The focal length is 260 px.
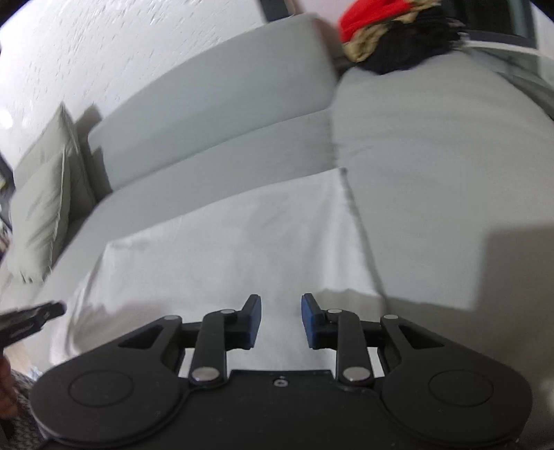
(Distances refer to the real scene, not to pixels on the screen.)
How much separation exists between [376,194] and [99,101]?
3.276 ft

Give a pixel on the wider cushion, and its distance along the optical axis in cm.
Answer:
(432,165), 18.0 cm

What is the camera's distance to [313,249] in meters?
0.214

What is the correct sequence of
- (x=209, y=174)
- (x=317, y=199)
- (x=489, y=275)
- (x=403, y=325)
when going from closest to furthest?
(x=403, y=325) < (x=489, y=275) < (x=317, y=199) < (x=209, y=174)

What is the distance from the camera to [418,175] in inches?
7.32

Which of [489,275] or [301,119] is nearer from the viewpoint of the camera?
[489,275]

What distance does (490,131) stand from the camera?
0.498 ft

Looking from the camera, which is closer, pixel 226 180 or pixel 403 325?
pixel 403 325

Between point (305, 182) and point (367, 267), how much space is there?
0.148 m

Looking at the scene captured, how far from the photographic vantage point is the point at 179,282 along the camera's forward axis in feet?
0.807

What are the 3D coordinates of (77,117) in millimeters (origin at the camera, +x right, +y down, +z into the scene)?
(-837, -505, 707)

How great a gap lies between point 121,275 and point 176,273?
4.70 inches

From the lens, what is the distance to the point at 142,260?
31.3 centimetres

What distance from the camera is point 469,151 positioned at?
0.159 m

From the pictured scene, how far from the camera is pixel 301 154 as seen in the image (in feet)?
1.186

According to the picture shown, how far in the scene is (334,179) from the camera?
0.265 metres

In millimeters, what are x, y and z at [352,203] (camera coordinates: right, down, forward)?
(63, -35, 227)

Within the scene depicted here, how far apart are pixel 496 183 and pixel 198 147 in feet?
2.009
